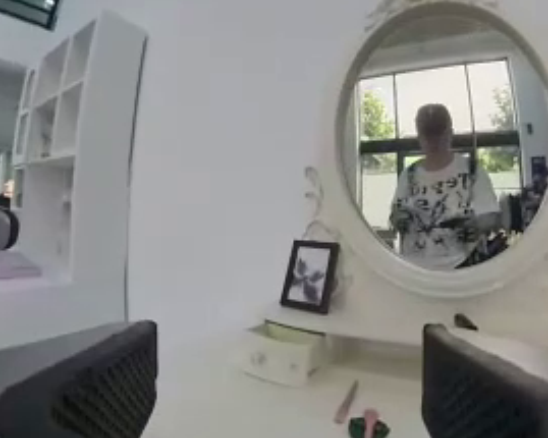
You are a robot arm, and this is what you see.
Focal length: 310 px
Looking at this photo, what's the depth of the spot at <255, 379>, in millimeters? 556mm
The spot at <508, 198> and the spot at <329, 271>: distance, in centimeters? 40.9cm
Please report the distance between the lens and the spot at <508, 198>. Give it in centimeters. 53.8cm
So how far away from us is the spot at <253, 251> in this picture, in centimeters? 90.5cm
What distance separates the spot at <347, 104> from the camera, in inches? 27.8in
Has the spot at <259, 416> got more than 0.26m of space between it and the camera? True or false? True
